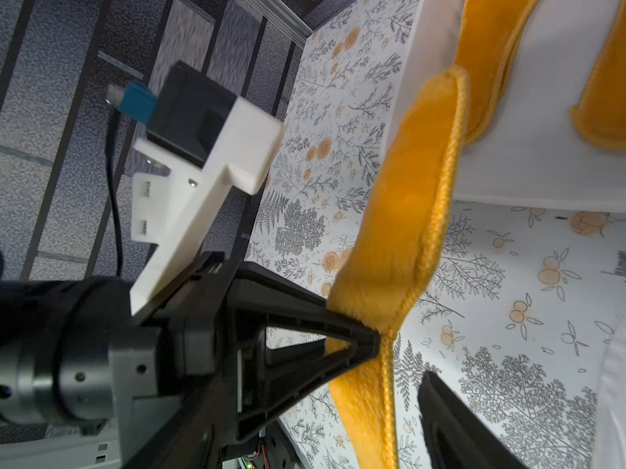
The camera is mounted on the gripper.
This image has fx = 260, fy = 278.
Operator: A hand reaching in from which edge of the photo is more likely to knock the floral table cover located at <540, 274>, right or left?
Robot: Right
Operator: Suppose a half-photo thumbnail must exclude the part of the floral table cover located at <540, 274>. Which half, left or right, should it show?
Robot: Left
